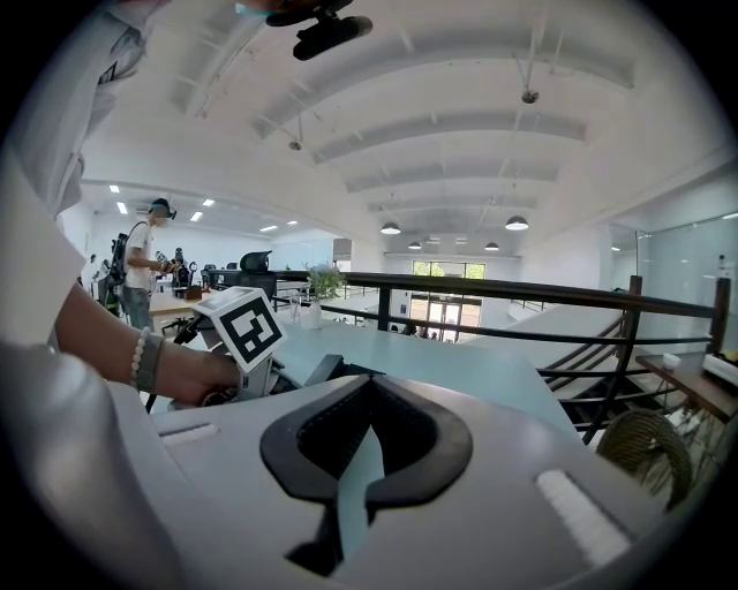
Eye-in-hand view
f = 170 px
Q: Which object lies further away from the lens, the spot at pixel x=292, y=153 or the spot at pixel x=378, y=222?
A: The spot at pixel x=378, y=222 is farther.
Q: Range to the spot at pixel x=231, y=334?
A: 12.9 cm.
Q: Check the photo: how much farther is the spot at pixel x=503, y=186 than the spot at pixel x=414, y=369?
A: Estimated 279.4 cm.
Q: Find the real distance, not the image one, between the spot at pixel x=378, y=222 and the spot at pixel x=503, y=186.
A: 436.5 cm or so.
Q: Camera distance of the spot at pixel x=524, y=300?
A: Roughly 60.6 cm from the viewpoint.
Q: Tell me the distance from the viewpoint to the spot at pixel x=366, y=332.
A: It's about 77.5 cm away.
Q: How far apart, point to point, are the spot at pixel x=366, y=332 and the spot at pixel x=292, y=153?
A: Looks like 422.8 cm.
